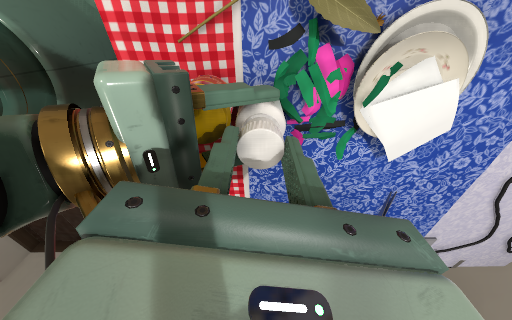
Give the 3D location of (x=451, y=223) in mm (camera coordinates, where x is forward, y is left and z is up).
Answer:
(392, -417, -135)

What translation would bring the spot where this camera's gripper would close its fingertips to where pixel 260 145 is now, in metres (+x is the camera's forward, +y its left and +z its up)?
(-0.012, 0.000, -0.004)

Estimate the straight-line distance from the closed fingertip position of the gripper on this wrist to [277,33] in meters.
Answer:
0.130

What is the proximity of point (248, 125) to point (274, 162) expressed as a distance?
0.118 ft

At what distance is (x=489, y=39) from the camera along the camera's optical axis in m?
0.202

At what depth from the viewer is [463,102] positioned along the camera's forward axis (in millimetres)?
242

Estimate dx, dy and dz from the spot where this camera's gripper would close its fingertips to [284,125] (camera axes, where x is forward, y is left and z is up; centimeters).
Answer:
(2.7, -2.4, 1.9)

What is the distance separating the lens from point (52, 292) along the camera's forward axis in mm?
36

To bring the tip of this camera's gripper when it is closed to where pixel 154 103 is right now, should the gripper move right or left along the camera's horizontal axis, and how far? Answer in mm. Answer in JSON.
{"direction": "left", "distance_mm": 64}

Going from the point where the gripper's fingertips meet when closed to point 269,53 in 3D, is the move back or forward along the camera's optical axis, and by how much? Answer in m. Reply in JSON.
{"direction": "forward", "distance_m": 0.056}

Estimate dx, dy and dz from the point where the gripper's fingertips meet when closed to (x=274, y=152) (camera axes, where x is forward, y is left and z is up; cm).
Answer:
(-0.9, -1.1, -0.9)

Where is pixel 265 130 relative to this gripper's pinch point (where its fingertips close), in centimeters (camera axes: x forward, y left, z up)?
(-2.0, -0.3, 0.6)

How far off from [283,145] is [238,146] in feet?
0.112

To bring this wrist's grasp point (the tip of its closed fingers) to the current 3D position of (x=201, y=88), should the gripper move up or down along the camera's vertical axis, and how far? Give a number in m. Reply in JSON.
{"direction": "up", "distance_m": 0.040}

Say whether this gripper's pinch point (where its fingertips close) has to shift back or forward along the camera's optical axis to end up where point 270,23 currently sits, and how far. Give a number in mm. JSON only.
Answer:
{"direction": "forward", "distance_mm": 40}

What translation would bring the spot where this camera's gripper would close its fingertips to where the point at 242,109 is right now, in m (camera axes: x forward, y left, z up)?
(0.022, 0.017, 0.033)

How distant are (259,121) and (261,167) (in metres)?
0.037

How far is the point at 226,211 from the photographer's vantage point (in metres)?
0.060

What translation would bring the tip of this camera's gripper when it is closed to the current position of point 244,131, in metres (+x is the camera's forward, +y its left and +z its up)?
(-0.013, 0.013, 0.007)

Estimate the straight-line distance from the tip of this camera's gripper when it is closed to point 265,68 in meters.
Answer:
0.114
